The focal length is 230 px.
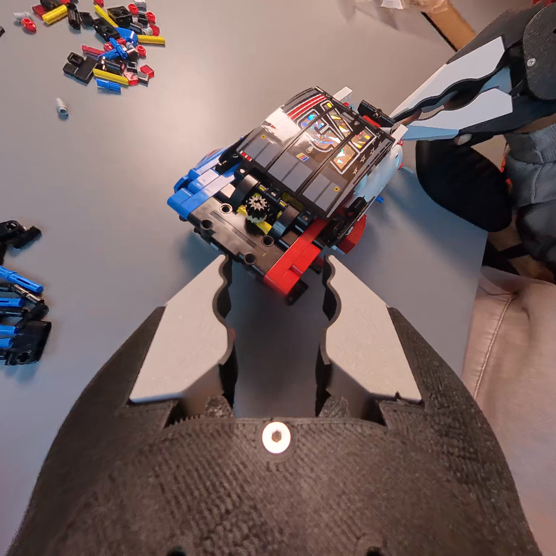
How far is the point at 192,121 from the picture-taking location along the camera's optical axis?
0.687 feet

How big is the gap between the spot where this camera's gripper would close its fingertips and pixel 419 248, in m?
0.218

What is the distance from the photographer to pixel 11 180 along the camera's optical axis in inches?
5.85

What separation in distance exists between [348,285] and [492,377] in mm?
246

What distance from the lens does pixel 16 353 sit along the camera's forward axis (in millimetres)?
125

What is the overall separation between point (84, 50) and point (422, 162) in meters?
0.376

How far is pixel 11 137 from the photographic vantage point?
0.154 metres

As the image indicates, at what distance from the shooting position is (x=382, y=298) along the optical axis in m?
0.242

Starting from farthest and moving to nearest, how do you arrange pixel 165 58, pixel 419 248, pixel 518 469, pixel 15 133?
pixel 419 248
pixel 165 58
pixel 518 469
pixel 15 133

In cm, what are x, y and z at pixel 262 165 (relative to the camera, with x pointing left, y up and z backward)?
(0.9, 6.8, -14.1)

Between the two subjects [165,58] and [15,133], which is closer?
[15,133]

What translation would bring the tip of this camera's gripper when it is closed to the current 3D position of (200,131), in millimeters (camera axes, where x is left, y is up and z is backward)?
(70, 118, -58)

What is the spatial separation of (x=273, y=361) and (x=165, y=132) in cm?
21.0

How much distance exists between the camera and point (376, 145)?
161 millimetres

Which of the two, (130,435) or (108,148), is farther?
(108,148)

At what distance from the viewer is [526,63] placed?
0.198 meters

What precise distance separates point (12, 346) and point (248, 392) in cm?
13.8

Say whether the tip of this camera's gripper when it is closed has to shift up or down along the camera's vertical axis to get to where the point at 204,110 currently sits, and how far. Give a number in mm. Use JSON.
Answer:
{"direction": "up", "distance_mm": 142}

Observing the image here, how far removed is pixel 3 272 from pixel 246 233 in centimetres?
13.8

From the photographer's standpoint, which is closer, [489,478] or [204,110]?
[489,478]

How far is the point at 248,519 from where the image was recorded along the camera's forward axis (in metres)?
0.040

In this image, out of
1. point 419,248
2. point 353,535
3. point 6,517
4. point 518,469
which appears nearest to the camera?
point 353,535

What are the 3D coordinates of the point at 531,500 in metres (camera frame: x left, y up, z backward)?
(-0.192, -0.169, -0.177)

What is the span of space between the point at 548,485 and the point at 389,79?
0.495 metres

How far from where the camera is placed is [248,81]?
247mm

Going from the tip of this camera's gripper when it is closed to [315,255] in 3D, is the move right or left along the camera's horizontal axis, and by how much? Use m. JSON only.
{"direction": "right", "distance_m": 0.024}

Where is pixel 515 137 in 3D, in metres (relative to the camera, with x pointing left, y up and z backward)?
(-0.300, 0.177, -0.294)
